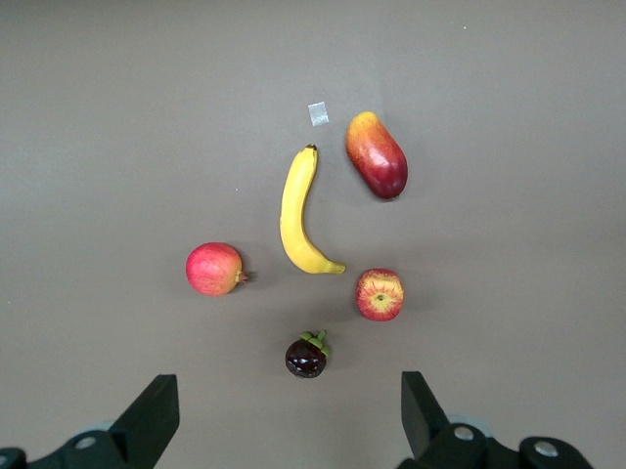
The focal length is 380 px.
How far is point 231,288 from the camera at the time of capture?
541 millimetres

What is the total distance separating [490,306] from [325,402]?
30.0cm

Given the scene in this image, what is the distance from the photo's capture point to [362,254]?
56.8cm

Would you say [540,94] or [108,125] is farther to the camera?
[108,125]

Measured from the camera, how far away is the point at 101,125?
55.6 centimetres

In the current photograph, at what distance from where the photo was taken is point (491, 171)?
0.538 metres

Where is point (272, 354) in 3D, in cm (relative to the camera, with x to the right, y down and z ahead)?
(-6.9, 18.4, 60.2)

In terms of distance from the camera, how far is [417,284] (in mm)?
571

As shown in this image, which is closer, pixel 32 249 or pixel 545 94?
pixel 545 94

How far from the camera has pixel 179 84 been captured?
0.540 meters

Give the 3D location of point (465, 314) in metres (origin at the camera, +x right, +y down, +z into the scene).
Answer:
(0.226, 0.115, 0.574)

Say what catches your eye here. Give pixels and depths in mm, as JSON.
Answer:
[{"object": "curved yellow banana", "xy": [298, 209], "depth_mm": 532}, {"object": "apple", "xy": [380, 294], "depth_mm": 513}, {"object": "small dark mangosteen", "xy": [305, 357], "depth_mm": 550}, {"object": "oblong red-yellow fruit", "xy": [377, 155], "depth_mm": 490}, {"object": "pinkish-red round fruit", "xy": [213, 269], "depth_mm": 517}]

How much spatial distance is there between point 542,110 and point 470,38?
0.141m

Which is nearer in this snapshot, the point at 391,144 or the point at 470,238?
the point at 391,144

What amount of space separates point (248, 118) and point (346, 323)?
34.0 centimetres

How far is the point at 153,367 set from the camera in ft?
2.027

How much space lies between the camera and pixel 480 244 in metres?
0.555

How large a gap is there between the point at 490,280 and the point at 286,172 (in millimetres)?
343
